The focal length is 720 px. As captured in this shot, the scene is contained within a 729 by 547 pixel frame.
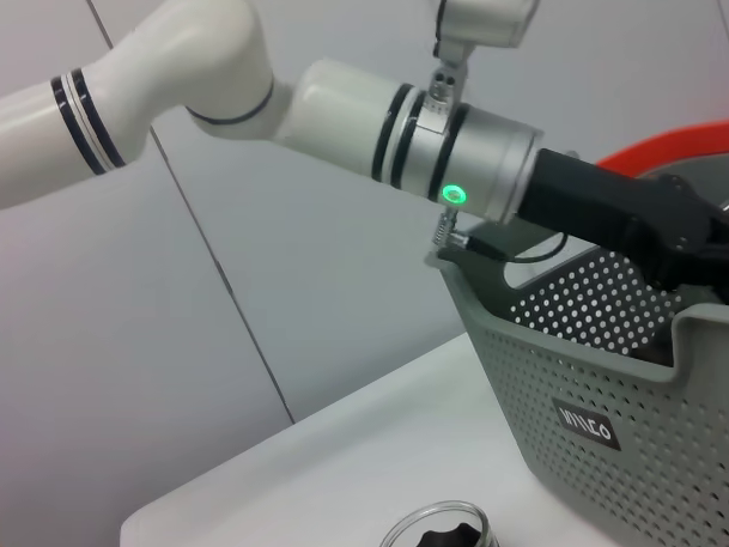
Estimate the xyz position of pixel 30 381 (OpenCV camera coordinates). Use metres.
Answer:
(-0.384, 0.124, 0.844)

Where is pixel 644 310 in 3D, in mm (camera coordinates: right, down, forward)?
(238, 32, 619)

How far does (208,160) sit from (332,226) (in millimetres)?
166

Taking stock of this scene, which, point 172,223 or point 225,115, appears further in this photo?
point 172,223

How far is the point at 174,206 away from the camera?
0.843 metres

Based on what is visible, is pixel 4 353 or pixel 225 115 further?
pixel 4 353

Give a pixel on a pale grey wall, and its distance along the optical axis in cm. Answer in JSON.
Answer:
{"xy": [157, 341], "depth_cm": 86.7}

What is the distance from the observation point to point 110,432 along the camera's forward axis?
876mm

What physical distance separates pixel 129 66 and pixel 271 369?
1.752 ft

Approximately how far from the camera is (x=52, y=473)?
872 millimetres

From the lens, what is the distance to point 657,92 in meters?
0.926

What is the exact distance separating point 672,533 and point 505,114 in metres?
0.596

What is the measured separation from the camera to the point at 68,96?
1.440 ft

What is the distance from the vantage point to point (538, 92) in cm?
88.3

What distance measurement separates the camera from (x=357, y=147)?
1.509ft

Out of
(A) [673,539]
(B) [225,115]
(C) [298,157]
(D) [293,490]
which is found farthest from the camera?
(C) [298,157]

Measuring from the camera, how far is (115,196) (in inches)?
32.54

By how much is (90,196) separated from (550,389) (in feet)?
1.933
